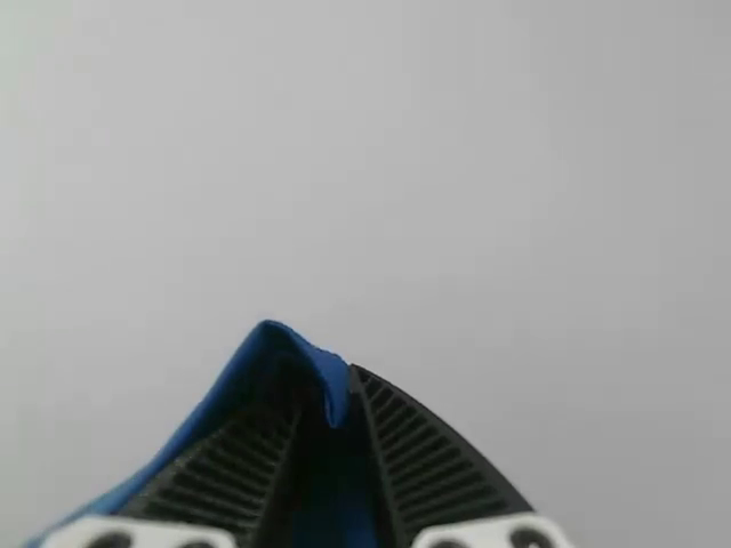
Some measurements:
the depth at the point at (x=603, y=77)?
1. 9 centimeters 2. 62 centimeters 3. 32 centimeters 4. 17 centimeters
3. 32 centimeters

Please tell me the depth of the point at (x=80, y=176) as seen from the camera.
1. 98 centimeters 2. 17 centimeters 3. 54 centimeters 4. 30 centimeters
4. 30 centimeters

How far do you reckon the point at (x=480, y=230) is from the point at (x=621, y=82)?
1. 7 centimeters 2. 13 centimeters 3. 4 centimeters
2. 13 centimeters

camera to the point at (x=480, y=230) distance pls
1. 30 centimeters 2. 44 centimeters 3. 65 centimeters
1. 30 centimeters

how far away is the point at (x=440, y=133) from the camera in this shot
1. 18 centimeters 2. 31 centimeters
2. 31 centimeters

Tell me how far into the scene the point at (x=62, y=174) sits, measured from the camera.
1. 238 centimeters 2. 60 centimeters 3. 119 centimeters 4. 30 centimeters
4. 30 centimeters

Looking at this photo, what's the depth of the point at (x=616, y=222)?
1. 15 centimeters 2. 61 centimeters 3. 30 centimeters
3. 30 centimeters

How far off is the point at (x=621, y=82) from whoever took this picture?
1. 32 centimeters 2. 46 centimeters
1. 32 centimeters

